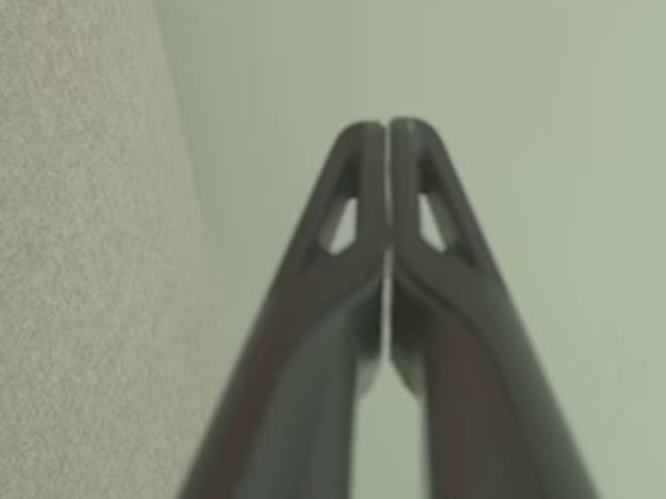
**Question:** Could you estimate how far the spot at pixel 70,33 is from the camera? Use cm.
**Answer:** roughly 31.1 cm

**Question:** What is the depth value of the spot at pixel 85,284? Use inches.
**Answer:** roughly 13.2 in

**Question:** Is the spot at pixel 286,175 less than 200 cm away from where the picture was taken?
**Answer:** yes

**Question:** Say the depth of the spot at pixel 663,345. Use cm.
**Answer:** roughly 93.2 cm

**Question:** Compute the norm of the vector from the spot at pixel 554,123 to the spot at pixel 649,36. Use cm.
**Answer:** roughly 12.0 cm

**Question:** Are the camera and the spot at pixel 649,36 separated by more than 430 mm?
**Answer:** yes

